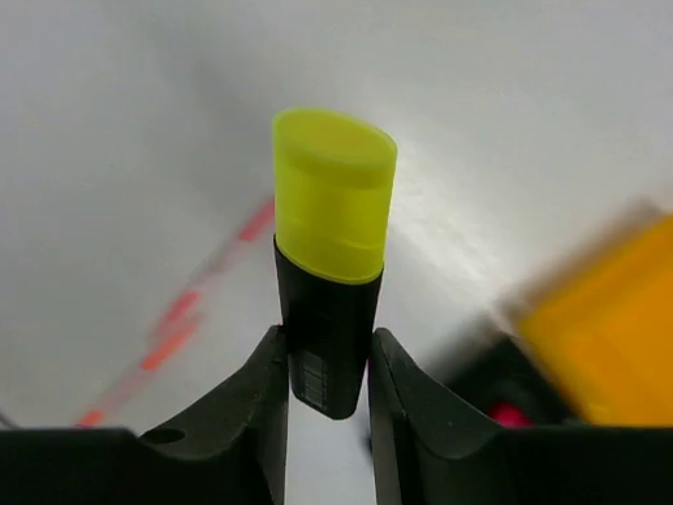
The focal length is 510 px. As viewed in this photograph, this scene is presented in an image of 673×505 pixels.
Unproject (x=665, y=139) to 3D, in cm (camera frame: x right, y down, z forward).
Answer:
(21.1, -7.2, 32.5)

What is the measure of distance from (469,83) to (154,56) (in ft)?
0.642

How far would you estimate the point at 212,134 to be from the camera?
12.84 inches

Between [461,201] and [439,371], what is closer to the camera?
[461,201]

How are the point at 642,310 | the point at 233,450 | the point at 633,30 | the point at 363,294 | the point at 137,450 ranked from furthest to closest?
the point at 642,310 → the point at 633,30 → the point at 363,294 → the point at 233,450 → the point at 137,450

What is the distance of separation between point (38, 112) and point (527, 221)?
32.2 centimetres

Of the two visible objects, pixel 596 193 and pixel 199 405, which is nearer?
pixel 199 405

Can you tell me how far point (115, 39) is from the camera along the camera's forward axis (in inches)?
12.44

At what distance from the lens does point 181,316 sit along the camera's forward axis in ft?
1.144

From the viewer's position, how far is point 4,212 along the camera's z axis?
33.6 cm

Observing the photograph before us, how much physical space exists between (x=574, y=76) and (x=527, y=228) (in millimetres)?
98

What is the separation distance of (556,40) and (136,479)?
347 millimetres

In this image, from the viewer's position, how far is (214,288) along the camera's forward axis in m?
0.345

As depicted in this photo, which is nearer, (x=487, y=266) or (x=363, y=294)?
(x=363, y=294)

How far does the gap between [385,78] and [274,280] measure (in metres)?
0.148

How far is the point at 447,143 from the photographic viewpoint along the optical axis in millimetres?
326

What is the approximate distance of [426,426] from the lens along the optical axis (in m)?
0.077

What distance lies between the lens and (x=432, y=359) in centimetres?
35.3

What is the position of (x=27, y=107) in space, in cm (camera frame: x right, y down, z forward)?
(-19.5, -9.2, 32.4)

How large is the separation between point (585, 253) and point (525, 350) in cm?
7.8

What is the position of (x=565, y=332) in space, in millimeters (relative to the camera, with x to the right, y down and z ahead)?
(137, 48, 303)

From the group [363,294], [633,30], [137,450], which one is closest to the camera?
[137,450]

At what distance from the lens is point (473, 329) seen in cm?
34.9
